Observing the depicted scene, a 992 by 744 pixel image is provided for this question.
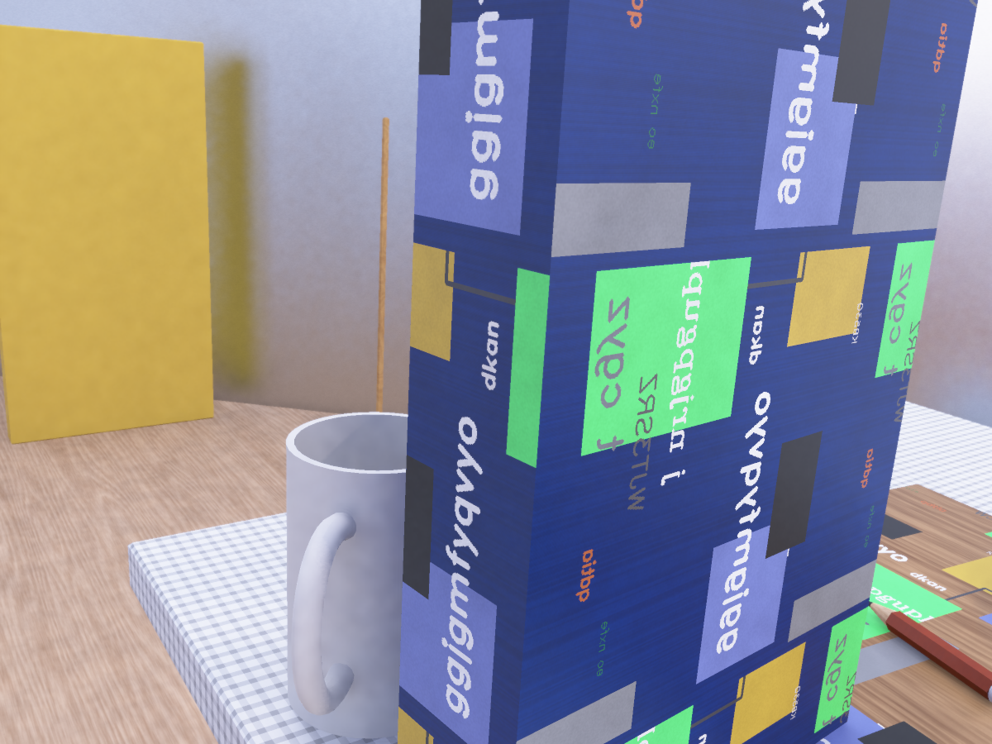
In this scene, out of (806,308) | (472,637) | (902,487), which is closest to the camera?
(472,637)

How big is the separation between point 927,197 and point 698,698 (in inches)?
7.17

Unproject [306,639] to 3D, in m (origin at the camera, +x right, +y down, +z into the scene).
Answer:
(-0.062, 0.087, 0.305)

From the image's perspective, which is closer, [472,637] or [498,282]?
[498,282]

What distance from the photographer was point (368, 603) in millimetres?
341

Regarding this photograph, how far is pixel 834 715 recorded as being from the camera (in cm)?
36.8

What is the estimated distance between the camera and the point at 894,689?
1.322 feet

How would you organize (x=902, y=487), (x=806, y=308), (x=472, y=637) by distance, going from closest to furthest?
(x=472, y=637)
(x=806, y=308)
(x=902, y=487)

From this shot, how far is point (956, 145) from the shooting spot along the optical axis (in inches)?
96.51

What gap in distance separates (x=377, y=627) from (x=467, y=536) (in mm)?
114

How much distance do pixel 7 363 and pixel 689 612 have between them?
259.5cm

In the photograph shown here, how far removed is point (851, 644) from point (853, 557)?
41mm

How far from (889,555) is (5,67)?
2.448 metres

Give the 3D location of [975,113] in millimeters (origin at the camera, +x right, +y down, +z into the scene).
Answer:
(1244, -670, 2424)

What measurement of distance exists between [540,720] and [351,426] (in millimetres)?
172

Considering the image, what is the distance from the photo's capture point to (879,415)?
0.330 m

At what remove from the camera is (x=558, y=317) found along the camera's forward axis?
215 millimetres

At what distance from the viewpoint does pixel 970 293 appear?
253.9cm

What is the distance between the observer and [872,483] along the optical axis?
0.340 m

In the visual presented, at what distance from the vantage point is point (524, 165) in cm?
21.1

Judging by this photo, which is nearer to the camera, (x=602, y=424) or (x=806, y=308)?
(x=602, y=424)

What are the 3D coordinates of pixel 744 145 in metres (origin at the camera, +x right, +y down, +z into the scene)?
(0.065, -0.059, 0.244)

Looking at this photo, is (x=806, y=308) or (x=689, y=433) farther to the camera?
(x=806, y=308)
